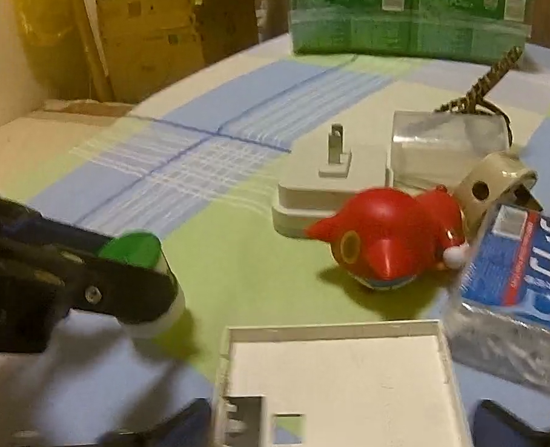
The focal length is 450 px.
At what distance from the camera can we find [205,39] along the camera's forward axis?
1.076m

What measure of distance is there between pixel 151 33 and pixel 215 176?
0.996 m

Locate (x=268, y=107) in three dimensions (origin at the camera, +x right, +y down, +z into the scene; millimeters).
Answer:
(-7, -102, 391)

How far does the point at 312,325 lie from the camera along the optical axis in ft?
0.577

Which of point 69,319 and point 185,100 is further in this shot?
point 185,100

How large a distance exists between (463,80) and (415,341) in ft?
1.104

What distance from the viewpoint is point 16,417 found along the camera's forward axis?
0.164 meters

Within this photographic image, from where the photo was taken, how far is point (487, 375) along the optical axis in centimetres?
15.6

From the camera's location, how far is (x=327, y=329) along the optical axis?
176mm

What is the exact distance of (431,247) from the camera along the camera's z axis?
0.185 metres

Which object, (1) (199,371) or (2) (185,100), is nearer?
(1) (199,371)

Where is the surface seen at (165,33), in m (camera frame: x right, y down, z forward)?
(-0.298, -0.502, 1.098)

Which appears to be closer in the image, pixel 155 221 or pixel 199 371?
pixel 199 371

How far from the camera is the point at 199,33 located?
1054mm

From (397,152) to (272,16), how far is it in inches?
64.58

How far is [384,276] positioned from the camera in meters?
0.171

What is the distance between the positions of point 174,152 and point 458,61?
0.330 metres
